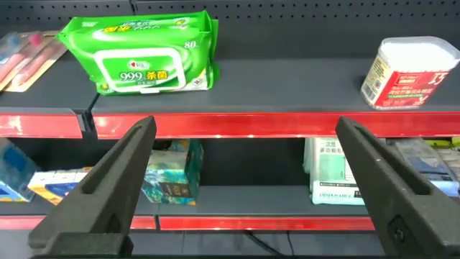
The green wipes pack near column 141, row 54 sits 31 centimetres from the camera.
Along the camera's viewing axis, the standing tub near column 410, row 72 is 29 centimetres out.
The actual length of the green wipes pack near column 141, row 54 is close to 19 centimetres.
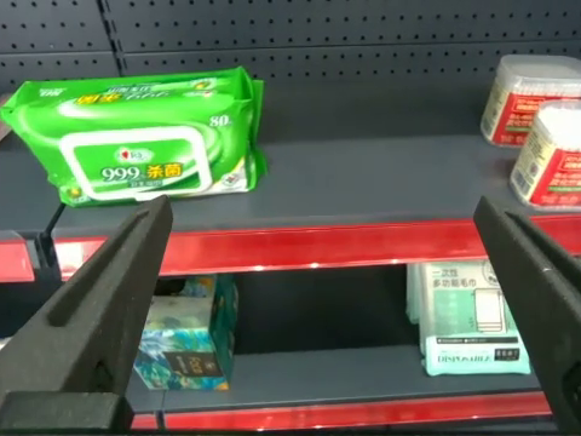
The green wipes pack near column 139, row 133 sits 32 centimetres from the camera.
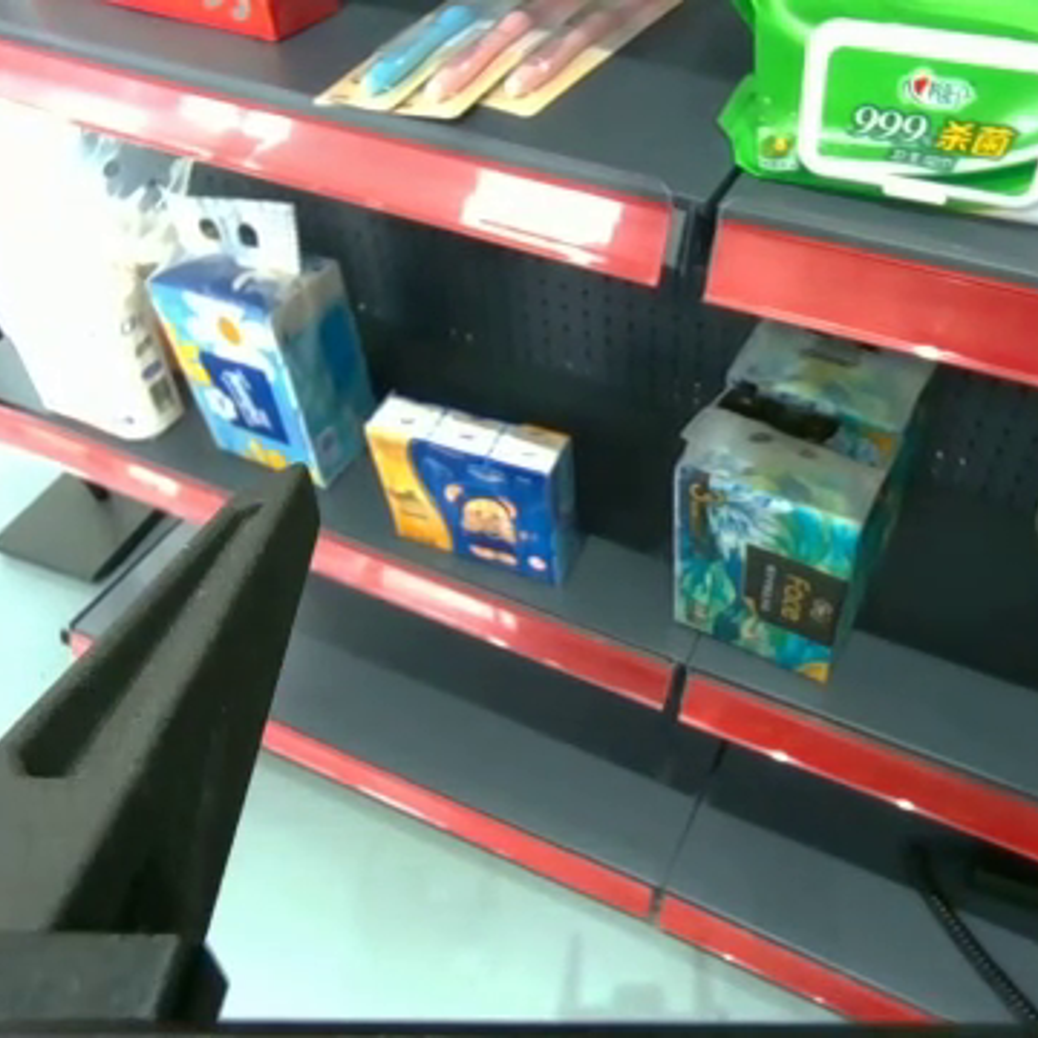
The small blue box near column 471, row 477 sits 72 centimetres from the camera.
